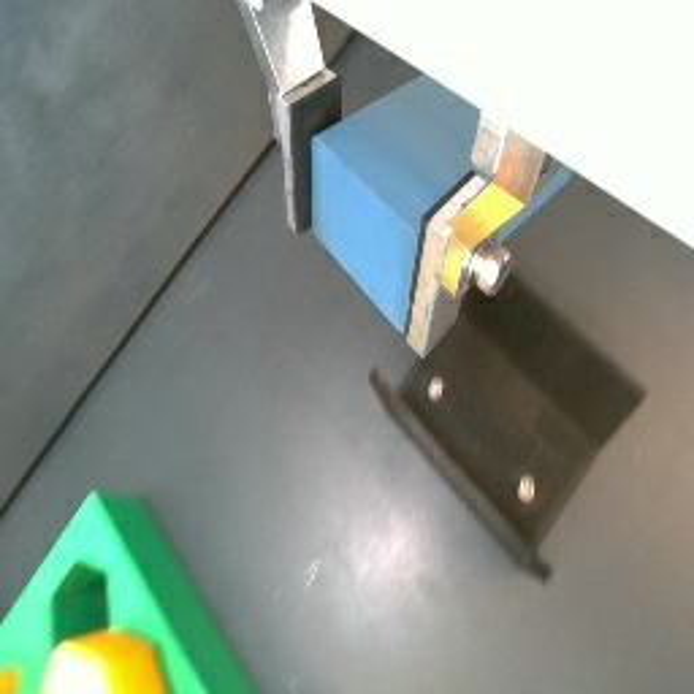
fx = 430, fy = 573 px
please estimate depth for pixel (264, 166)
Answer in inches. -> About 15.5 inches from the camera.
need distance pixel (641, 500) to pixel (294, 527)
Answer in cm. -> About 23.1 centimeters, straight-line.
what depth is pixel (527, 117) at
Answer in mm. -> About 71 millimeters from the camera.
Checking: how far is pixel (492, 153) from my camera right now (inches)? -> Depth: 4.0 inches.
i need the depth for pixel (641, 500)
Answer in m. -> It's about 0.264 meters away.
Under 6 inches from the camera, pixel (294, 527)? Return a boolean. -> False
